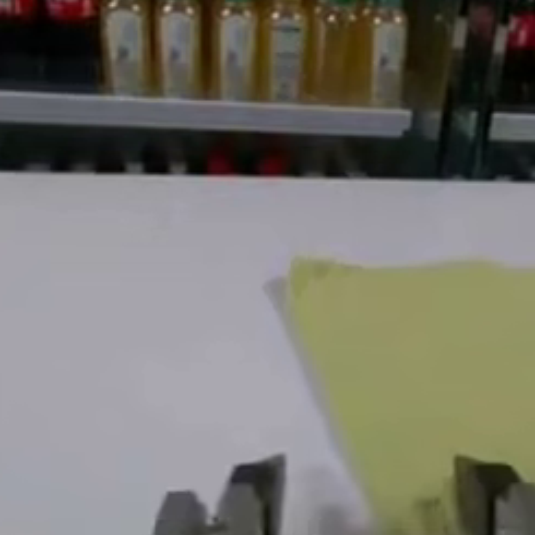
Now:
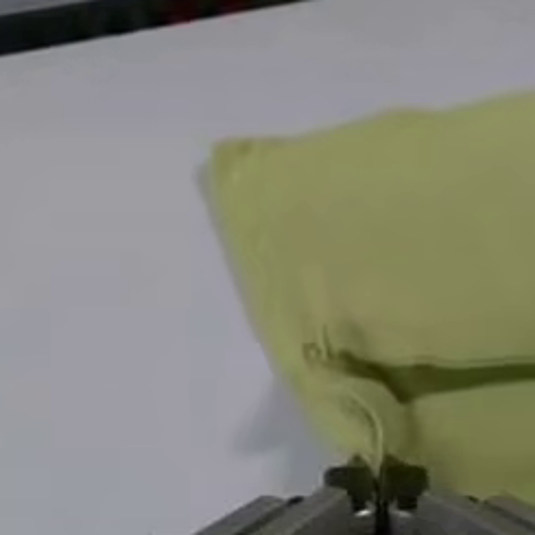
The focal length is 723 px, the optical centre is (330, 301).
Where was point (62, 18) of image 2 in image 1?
[97, 137]
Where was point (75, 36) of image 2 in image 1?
[106, 156]
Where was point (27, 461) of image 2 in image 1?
out of view
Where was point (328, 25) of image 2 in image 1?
[427, 210]
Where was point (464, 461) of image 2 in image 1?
out of view
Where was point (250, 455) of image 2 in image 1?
out of view
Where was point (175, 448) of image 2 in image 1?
out of view
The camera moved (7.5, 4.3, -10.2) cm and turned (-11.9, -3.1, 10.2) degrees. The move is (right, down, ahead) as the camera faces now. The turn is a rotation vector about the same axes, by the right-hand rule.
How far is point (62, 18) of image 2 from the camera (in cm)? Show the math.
In image 1: (97, 137)
Lens distortion: small
Without the rotation = (97, 137) rotated by (11.9, 3.1, -10.2) degrees = (86, 18)
Disparity in x = 86 - 62 = 24 px
Pixels from centre = 86 - 330 = -244 px
Depth = (focal length * move right - pixels from centre * move ahead) / disparity = (723 * 7.5 - (-244) * (-10.2)) / 24 = (5422.5 - 2488.8) / 24 = 2933.7 / 24 = 122.2 cm
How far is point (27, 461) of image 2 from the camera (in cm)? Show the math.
In image 1: out of view, so can't triangulate
Depth by eye ~ 27.2 cm
